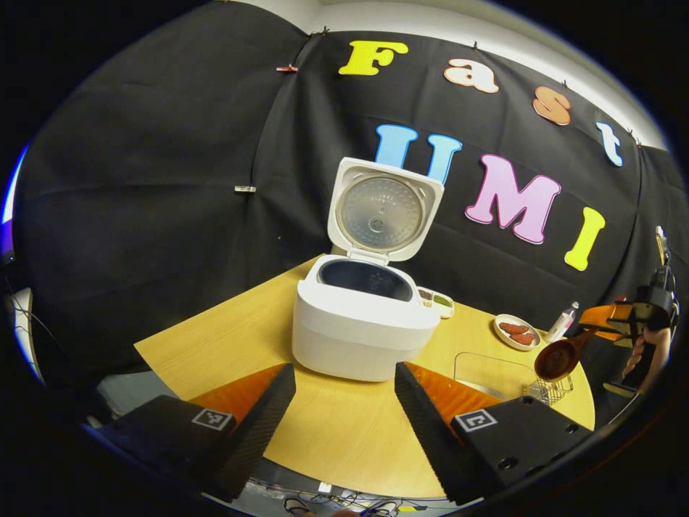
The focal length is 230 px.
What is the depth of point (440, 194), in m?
0.45
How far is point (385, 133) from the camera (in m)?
0.76
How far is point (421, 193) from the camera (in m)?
0.46
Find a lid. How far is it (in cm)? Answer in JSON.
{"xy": [385, 198], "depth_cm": 49.5}
